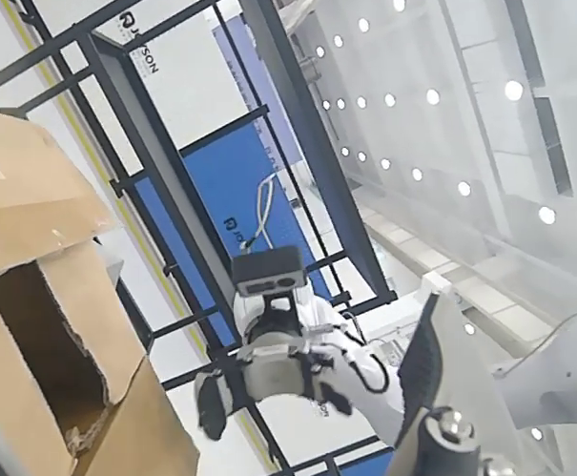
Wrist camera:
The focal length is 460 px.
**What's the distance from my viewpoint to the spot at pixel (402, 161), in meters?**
Around 7.1 m

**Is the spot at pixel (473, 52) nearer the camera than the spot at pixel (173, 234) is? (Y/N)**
N

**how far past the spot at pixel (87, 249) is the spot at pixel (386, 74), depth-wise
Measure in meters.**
Around 6.3 m

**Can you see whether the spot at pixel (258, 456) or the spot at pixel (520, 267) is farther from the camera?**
The spot at pixel (520, 267)

